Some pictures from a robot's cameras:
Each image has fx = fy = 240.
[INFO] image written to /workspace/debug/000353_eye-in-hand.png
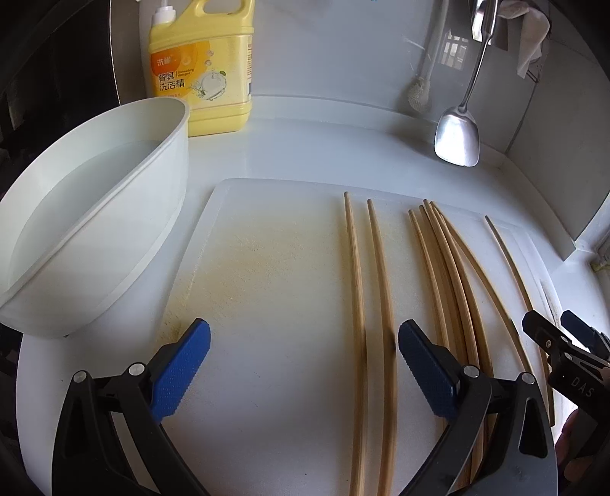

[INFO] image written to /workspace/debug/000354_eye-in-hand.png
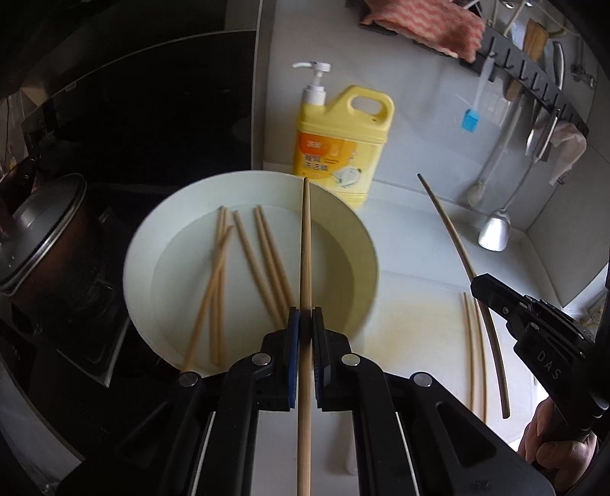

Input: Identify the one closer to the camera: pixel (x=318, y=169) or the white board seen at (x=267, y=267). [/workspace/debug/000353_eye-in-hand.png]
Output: the white board seen at (x=267, y=267)
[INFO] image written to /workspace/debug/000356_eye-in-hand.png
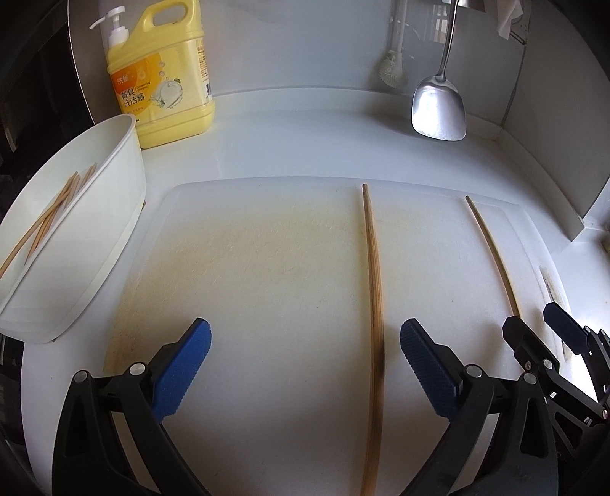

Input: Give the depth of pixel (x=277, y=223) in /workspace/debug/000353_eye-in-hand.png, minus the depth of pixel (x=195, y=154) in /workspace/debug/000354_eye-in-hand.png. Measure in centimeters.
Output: -17.9cm
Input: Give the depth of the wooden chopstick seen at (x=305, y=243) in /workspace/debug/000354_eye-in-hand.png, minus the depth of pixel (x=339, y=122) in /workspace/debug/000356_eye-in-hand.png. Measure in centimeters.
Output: -12.3cm
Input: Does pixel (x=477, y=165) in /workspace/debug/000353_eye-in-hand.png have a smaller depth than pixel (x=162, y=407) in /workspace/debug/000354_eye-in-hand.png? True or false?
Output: false
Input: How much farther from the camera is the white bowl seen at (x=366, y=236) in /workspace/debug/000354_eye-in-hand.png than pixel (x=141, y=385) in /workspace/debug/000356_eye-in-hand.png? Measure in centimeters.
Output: 22.0cm
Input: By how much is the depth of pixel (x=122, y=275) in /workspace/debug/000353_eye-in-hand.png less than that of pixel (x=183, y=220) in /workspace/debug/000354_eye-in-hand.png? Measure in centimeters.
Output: 19.1cm
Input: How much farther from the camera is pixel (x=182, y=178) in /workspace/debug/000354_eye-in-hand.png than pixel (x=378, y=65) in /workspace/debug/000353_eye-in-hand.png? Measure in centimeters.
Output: 12.3cm
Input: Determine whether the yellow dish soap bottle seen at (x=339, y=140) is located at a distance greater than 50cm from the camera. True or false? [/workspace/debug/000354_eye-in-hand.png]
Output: false
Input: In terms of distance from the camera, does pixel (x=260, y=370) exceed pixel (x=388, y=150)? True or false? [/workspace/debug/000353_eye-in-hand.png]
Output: false
